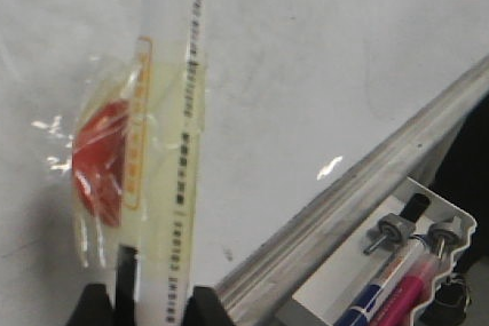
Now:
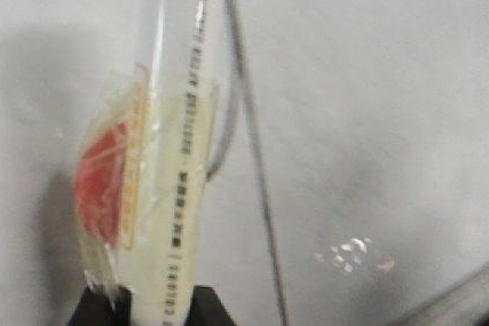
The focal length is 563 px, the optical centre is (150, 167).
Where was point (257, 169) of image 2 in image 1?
hidden
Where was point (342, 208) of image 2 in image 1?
[247, 97]
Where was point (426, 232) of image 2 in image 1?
[340, 102]
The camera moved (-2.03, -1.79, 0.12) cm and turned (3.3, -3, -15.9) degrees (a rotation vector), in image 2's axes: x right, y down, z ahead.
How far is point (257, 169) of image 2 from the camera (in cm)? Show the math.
Same point in image 1: hidden, so can't triangulate
Depth by eye ≈ 18.9 cm
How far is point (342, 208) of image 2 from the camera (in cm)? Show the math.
Same point in image 1: (247, 97)
Lens distortion: small
Corrected for the turn = (247, 97) rotated by (-3.3, 3, 15.9) degrees = (288, 162)
Disparity in x = 288 - 342 = -54 px
Pixels from centre = 288 - 150 = 138 px
Depth = (focal length · move right - pixels from centre · move ahead) / disparity = (563 · (-2.03) - 138 · 0.12) / (-54) = (-1142.89 - 16.56) / (-54) = -1159.45 / (-54) = 21.5 cm
